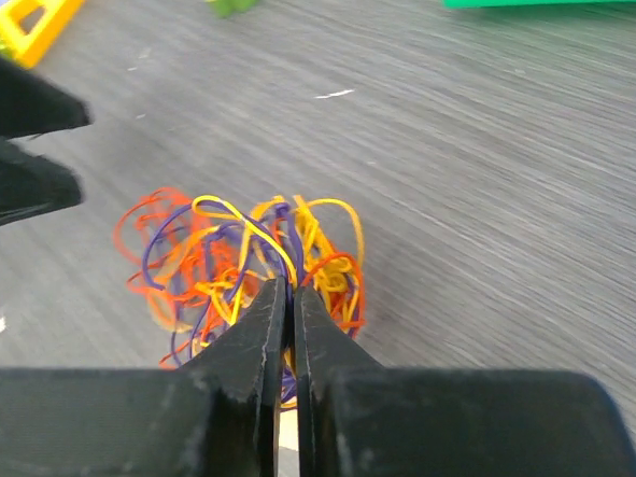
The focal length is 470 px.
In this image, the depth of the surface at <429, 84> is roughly 29 centimeters.
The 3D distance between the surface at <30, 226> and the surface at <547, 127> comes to 37 centimeters.
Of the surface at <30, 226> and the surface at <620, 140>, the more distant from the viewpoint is the surface at <30, 226>.
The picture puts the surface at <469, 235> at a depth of 25 centimeters.
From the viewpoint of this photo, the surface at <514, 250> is 24 centimeters away.
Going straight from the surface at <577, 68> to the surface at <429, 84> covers 8 centimeters.
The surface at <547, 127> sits 26 centimeters from the camera.
